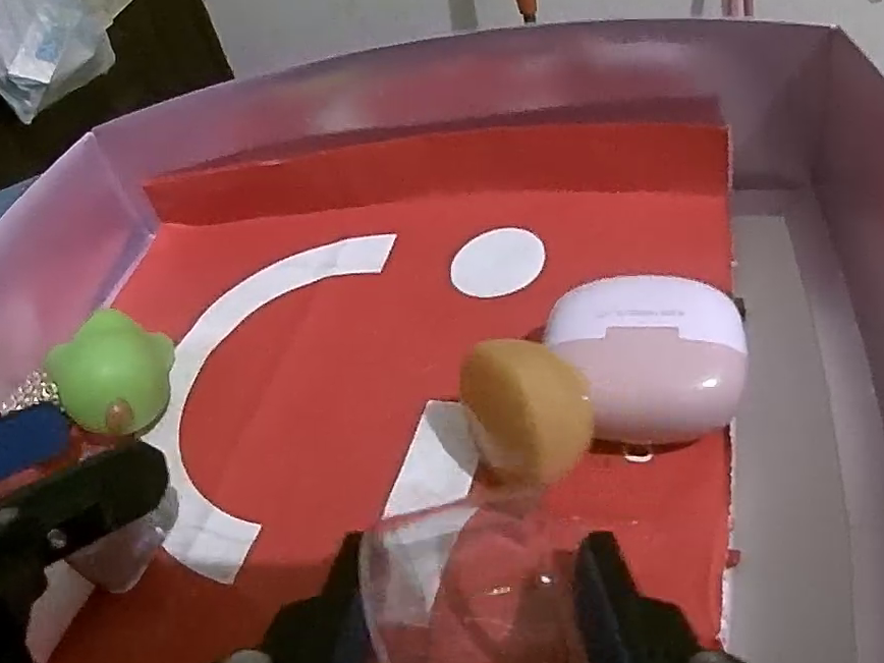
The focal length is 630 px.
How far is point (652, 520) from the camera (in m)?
0.137
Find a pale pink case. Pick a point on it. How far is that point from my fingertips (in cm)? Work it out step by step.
Where the fingertips would meet: pixel (480, 563), depth ≈ 12.9 cm
Pale pink case: pixel (658, 348), depth ≈ 13.8 cm
Forward = object depth − fingertip depth = 13.8 − 12.9 = 0.9 cm
Right of the fingertips ≈ 4.1 cm
Down from the fingertips ≈ -4.6 cm
Distance = √(forward² + right² + down²) = √(0.9² + 4.1² + (-4.6)²) = 6.2 cm
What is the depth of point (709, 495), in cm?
13.7
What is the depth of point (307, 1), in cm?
105.7
